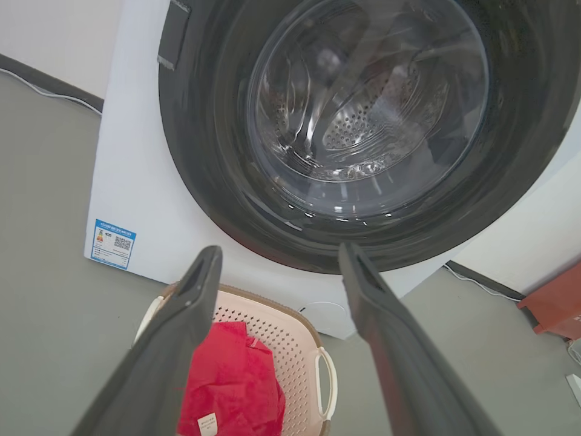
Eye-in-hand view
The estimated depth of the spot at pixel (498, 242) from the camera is 55.8 in.
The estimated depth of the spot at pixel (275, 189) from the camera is 19.1 in.
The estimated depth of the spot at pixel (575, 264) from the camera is 58.8 in.
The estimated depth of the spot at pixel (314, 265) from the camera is 21.0 in.
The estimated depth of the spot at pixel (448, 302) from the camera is 49.8 in.
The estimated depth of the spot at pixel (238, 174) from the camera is 18.0 in.
